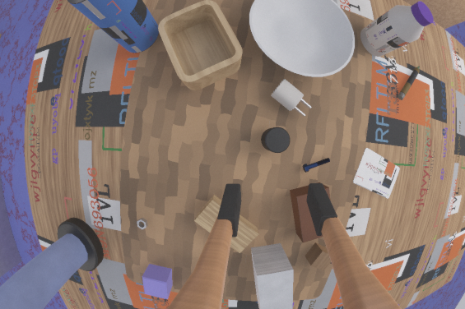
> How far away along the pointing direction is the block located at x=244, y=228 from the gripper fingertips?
64 mm
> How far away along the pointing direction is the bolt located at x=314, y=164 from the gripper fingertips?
111 mm
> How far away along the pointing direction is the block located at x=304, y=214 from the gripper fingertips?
70 mm
